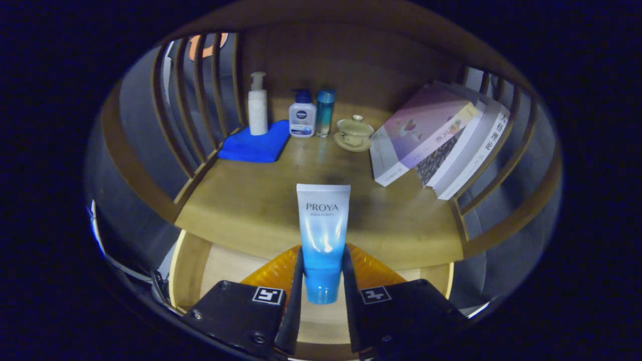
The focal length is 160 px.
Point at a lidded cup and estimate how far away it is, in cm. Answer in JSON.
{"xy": [354, 132], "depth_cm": 30.6}
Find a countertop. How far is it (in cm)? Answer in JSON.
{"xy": [250, 200], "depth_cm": 23.3}
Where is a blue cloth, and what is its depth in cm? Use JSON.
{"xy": [253, 146], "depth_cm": 29.0}
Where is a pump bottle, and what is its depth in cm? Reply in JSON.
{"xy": [258, 104], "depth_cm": 29.0}
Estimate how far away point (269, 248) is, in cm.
18.4
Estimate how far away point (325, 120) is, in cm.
34.0
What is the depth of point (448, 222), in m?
0.234
